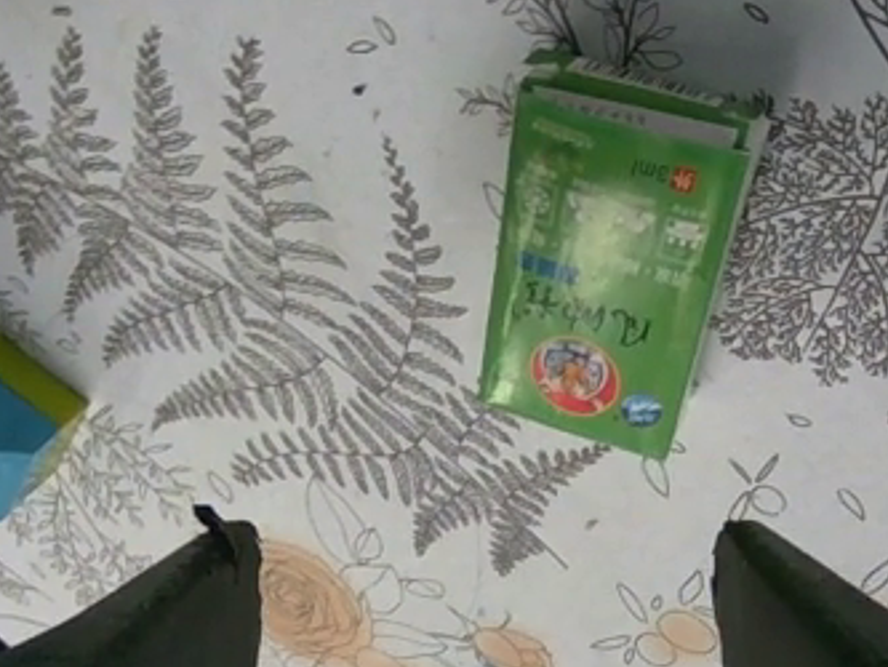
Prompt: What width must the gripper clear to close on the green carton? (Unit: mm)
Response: The width of the green carton is 34 mm.

